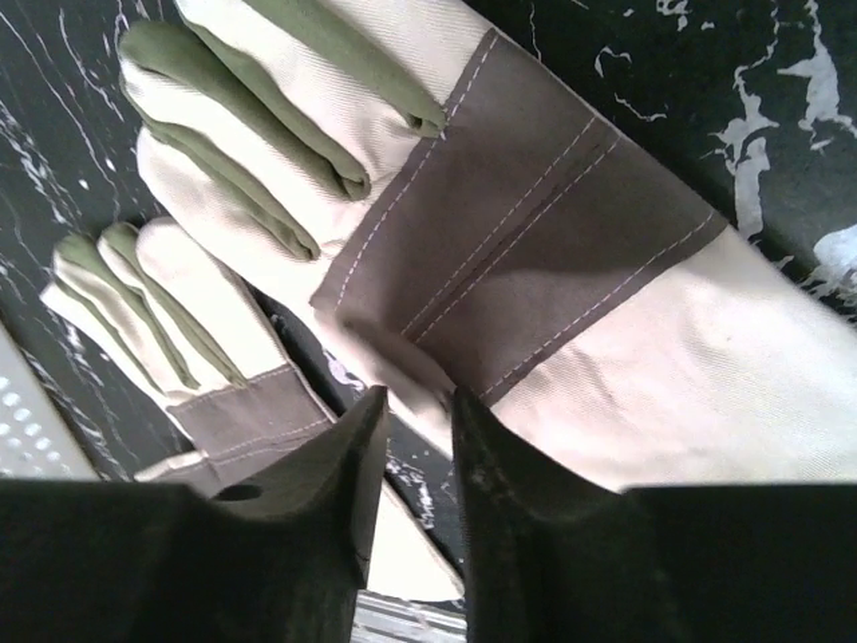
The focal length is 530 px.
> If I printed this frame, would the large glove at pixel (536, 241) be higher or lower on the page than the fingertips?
higher
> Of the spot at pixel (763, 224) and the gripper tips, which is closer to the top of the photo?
the spot at pixel (763, 224)
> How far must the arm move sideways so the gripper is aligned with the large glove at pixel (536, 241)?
right 3.3 cm
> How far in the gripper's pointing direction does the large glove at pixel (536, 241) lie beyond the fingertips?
approx. 3.5 cm
